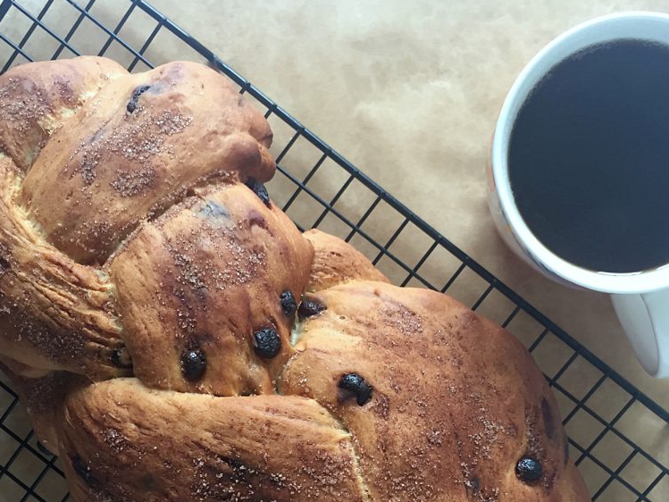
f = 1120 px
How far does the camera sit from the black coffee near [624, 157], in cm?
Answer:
Roughly 35 centimeters.
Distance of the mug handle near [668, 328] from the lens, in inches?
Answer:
Roughly 15 inches.
